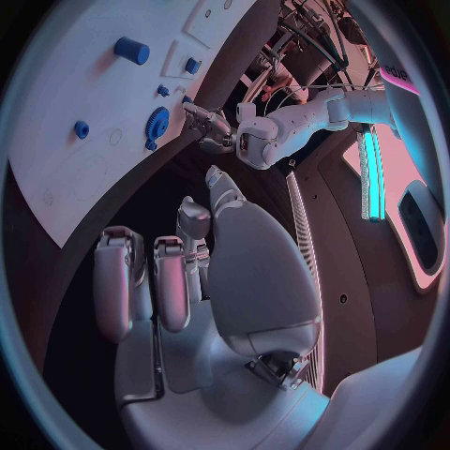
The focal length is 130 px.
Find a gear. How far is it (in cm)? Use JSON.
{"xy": [157, 123], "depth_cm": 19.7}
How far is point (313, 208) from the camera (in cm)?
172.5
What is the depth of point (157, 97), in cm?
16.5
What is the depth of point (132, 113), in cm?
13.9
